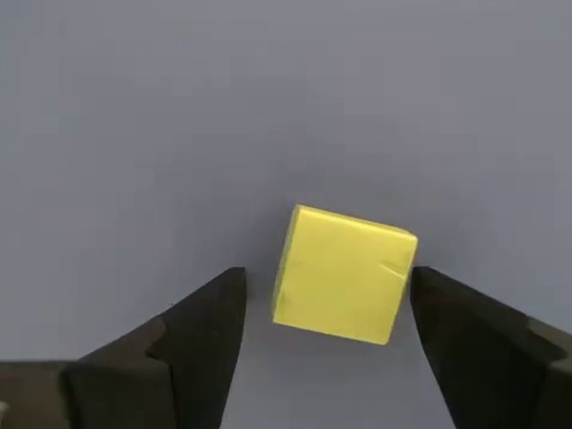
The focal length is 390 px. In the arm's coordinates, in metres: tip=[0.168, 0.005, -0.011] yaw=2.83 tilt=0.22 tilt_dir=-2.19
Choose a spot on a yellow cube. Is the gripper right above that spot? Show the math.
Yellow cube: pixel (341, 274)
Where the gripper would land: (326, 282)
Gap right in the image: about 0.000 m
Gap up in the image: about 0.009 m
Image right, in the arm's axes = (cos(yaw), sin(yaw)) = (cos(2.83), sin(2.83)) = (-0.952, 0.307)
Image up, in the arm's axes = (-sin(yaw), cos(yaw)) = (-0.307, -0.952)
Move = gap right * image right + gap up * image up = 0.000 * (-0.952, 0.307) + 0.009 * (-0.307, -0.952) = (-0.003, -0.009) m
Target = tip + move = (0.168, 0.005) + (-0.003, -0.009) = (0.165, -0.004) m
Length of the move = sqrt((-0.003)^2 + (-0.009)^2) = 0.009 m
Lined up (within 0.02 m)? 0.009 < 0.02, so yes
